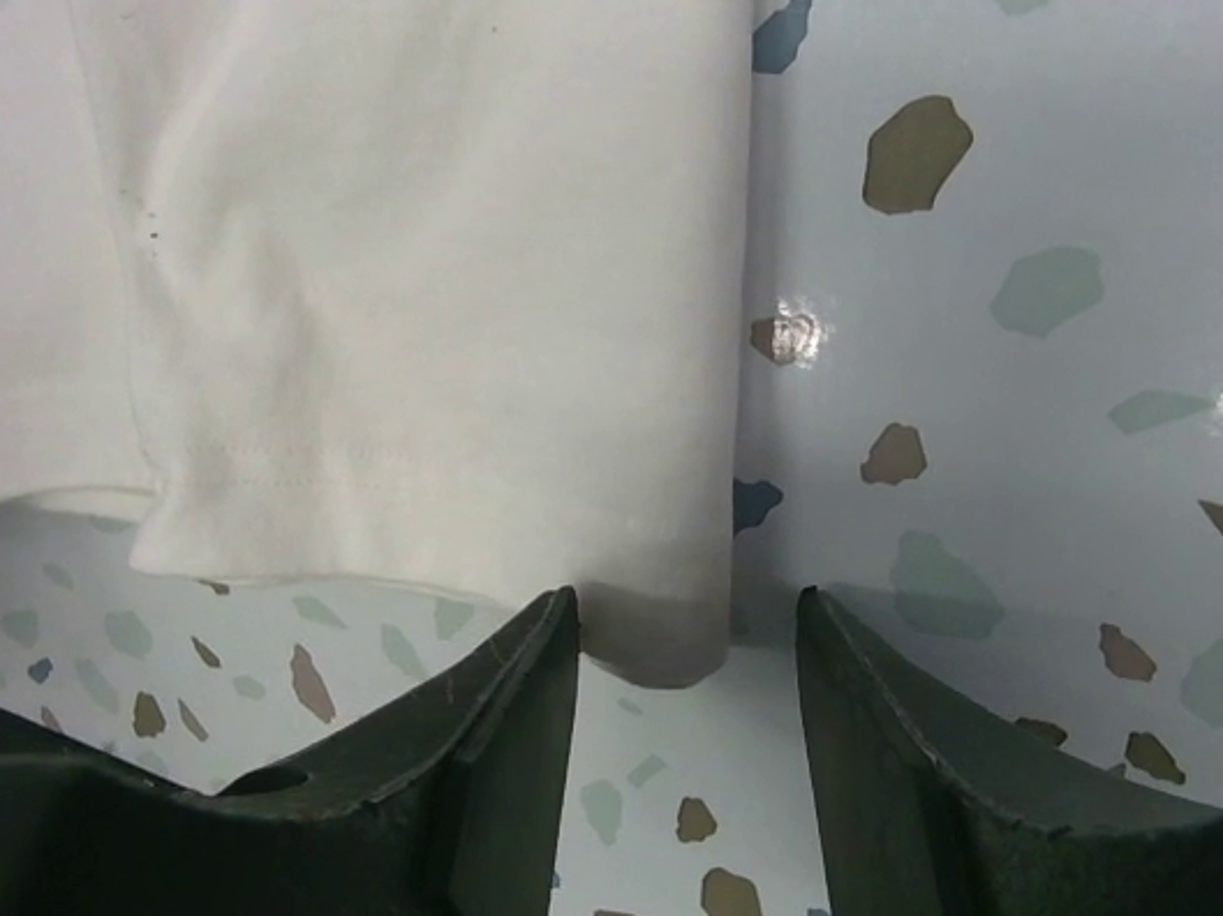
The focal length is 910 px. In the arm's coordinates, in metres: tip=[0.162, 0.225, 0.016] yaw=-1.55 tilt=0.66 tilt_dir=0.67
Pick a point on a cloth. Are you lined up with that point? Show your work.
Cloth: at (424, 176)
Spot straight below the gripper: (688, 613)
Error right in the image: about -0.048 m
Error up in the image: about 0.067 m
Image right, in the arm's axes = (cos(yaw), sin(yaw)) = (cos(-1.55), sin(-1.55)) = (0.021, -1.000)
Image up, in the arm's axes = (-sin(yaw), cos(yaw)) = (1.000, 0.021)
Move = error right * image right + error up * image up = -0.048 * (0.021, -1.000) + 0.067 * (1.000, 0.021) = (0.066, 0.049) m
Target = tip + move = (0.162, 0.225) + (0.066, 0.049) = (0.228, 0.274) m
Length of the move = sqrt(0.066^2 + 0.049^2) = 0.082 m
Lined up (within 0.02 m)? 0.082 >= 0.02, so no
